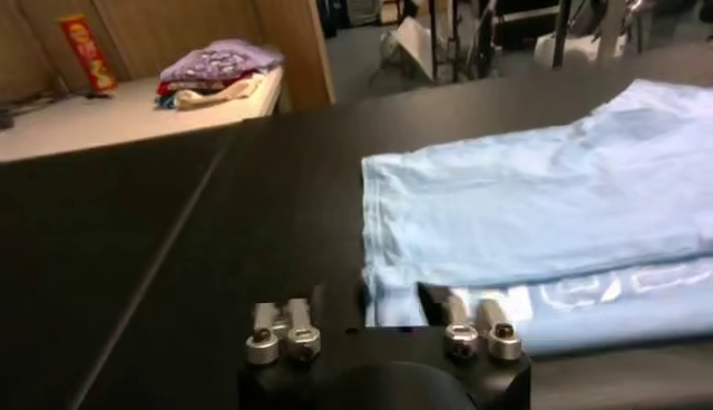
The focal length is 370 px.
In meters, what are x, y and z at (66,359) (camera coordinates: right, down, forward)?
(-0.235, 0.123, 0.292)

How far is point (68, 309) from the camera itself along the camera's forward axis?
13.36 inches

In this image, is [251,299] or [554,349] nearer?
[554,349]

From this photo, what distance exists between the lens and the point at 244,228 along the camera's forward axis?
1.307ft

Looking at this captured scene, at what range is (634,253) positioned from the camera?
0.283 metres

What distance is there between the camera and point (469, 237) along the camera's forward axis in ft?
1.062

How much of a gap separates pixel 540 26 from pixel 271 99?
3581 mm

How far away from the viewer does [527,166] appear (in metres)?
0.400

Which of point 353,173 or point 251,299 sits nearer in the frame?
point 251,299

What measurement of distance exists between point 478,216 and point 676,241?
5.94 inches

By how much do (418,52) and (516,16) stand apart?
1.246 meters

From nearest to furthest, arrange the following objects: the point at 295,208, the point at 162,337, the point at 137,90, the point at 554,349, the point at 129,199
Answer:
1. the point at 554,349
2. the point at 162,337
3. the point at 295,208
4. the point at 129,199
5. the point at 137,90

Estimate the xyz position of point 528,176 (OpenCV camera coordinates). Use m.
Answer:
(0.180, -0.032, 0.385)

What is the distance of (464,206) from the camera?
0.360 meters

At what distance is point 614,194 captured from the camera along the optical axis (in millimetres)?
344

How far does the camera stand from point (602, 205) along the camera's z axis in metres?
0.335

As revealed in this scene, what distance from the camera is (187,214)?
440 millimetres

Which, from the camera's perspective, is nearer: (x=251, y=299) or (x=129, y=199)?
(x=251, y=299)

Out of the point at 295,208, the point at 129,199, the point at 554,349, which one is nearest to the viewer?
the point at 554,349

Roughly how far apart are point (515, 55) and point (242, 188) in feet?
11.576

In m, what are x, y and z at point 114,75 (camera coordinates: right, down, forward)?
(-0.840, -0.453, 1.251)

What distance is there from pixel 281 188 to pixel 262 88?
1.598 ft

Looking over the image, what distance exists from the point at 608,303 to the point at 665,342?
36 millimetres
